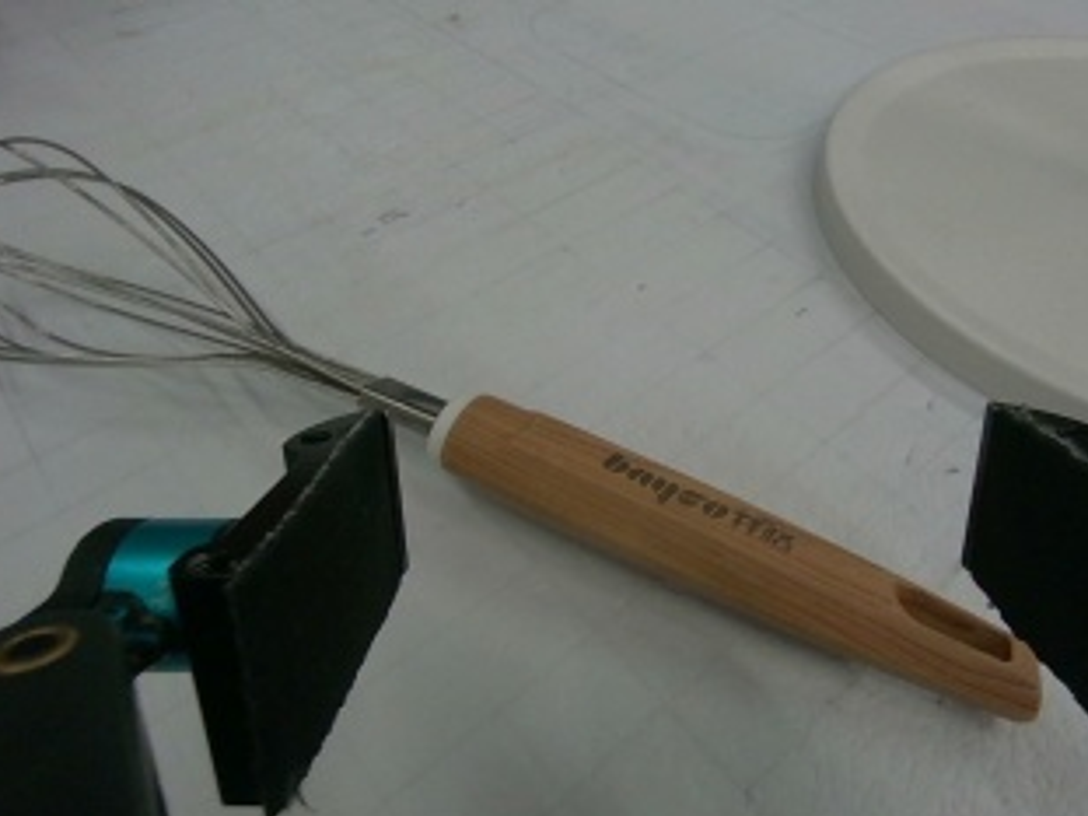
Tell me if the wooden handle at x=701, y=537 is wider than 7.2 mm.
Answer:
Yep
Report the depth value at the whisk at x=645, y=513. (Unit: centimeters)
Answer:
14 cm
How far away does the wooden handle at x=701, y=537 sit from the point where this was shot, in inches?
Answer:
5 in
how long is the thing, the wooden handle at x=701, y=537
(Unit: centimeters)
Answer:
12 cm
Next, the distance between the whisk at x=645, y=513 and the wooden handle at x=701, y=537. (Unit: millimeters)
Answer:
11 mm
